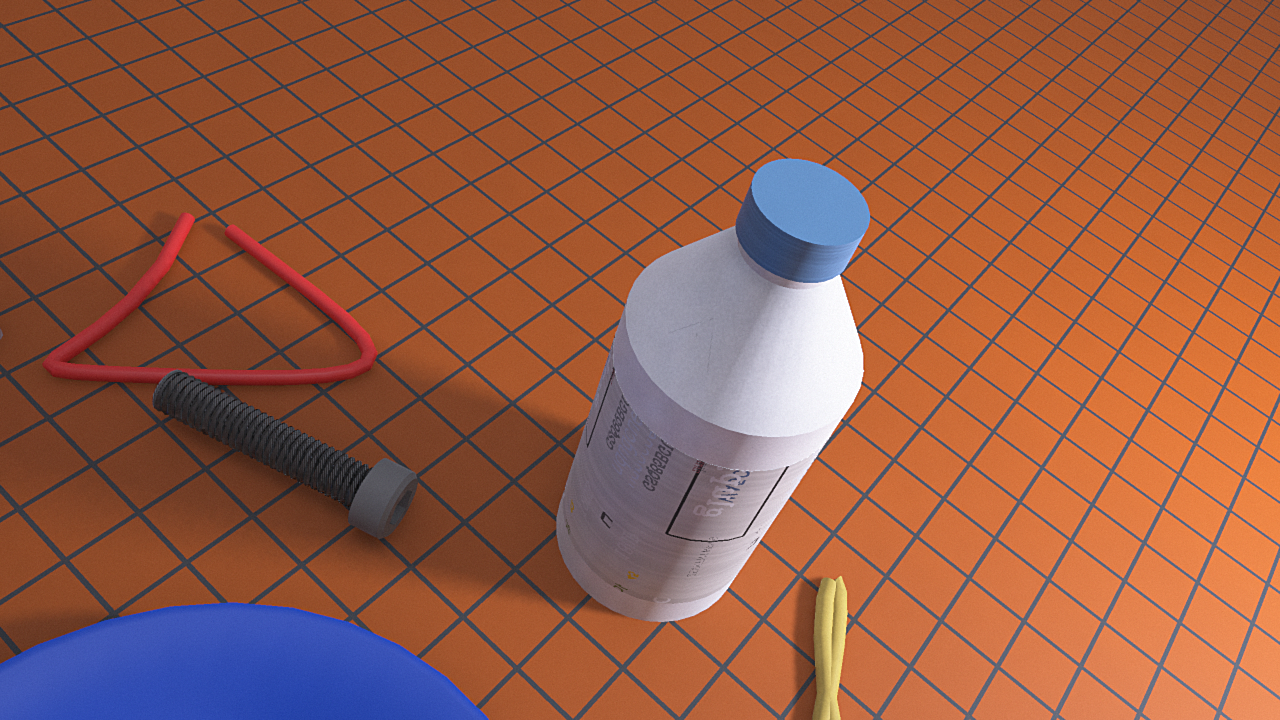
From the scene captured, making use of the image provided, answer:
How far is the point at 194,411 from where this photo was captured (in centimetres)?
33.4

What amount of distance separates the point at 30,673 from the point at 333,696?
8.0 centimetres

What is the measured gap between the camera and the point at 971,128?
584 mm

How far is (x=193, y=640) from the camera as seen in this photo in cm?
28.7

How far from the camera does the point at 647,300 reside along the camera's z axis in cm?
26.7

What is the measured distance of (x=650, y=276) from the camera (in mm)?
274

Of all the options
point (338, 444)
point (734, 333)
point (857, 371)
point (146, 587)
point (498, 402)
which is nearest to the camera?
point (734, 333)

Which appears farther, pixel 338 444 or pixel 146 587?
pixel 338 444

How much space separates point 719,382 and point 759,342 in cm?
1.5

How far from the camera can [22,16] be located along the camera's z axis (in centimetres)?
45.8

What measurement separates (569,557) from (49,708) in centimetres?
15.7

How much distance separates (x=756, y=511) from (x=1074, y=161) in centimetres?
40.4

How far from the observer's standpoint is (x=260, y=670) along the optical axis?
28.9 cm

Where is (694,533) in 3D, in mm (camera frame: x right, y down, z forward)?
(16, 52, 295)

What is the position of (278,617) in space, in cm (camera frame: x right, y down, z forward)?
(-10.7, 7.6, 29.4)

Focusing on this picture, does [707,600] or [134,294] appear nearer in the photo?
[707,600]

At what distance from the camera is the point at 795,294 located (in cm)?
24.5
